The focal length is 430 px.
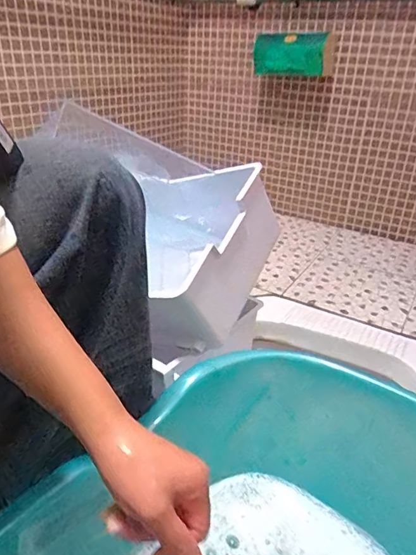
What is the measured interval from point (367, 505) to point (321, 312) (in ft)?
1.878

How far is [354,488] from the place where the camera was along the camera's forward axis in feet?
1.726

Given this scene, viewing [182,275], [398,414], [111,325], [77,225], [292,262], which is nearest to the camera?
[77,225]

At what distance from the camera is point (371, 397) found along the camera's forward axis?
20.30 inches

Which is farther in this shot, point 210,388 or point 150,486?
point 210,388

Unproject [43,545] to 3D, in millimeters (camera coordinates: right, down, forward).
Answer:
(-171, 279, 450)

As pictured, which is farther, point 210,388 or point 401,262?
point 401,262

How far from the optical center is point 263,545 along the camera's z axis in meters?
0.494

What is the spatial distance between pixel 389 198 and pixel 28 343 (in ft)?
4.451

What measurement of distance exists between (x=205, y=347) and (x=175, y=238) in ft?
0.847

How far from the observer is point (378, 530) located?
50.9 cm

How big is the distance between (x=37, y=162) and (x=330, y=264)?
3.480ft

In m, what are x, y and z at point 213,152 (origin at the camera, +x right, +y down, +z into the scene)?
(0.009, -0.204, 0.705)

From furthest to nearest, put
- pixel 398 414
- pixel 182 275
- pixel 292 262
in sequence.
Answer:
1. pixel 292 262
2. pixel 182 275
3. pixel 398 414

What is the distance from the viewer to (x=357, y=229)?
59.03 inches

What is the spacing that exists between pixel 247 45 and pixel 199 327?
3.868 feet

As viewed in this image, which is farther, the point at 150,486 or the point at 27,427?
the point at 27,427

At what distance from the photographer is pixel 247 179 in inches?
28.19

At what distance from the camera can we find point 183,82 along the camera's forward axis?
5.412 ft

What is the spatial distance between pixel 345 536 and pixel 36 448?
0.368 meters

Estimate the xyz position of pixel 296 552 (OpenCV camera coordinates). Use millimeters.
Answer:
(100, 310, 488)

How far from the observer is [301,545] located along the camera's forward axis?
1.623ft

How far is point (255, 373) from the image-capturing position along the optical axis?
1.843 feet
